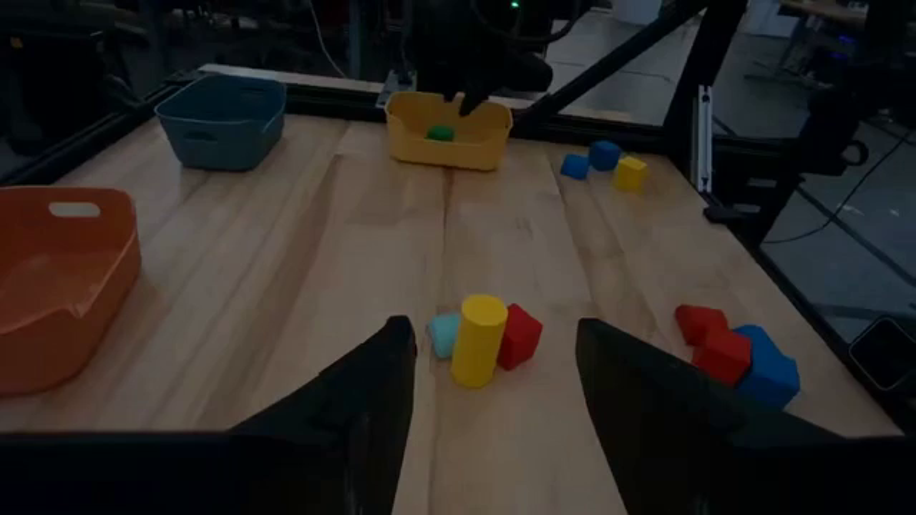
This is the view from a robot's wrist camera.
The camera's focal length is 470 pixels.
the yellow cylinder at pixel (484, 314) est. width = 2.7 cm
measured distance the green block at pixel (440, 133) to the light blue block at pixel (444, 326) = 33.1 cm
more distant of the light blue block at pixel (444, 326) / the yellow cylinder at pixel (484, 314) = the light blue block
camera-nearest of the green block at pixel (440, 133) and the red cube at pixel (523, 326) = the red cube
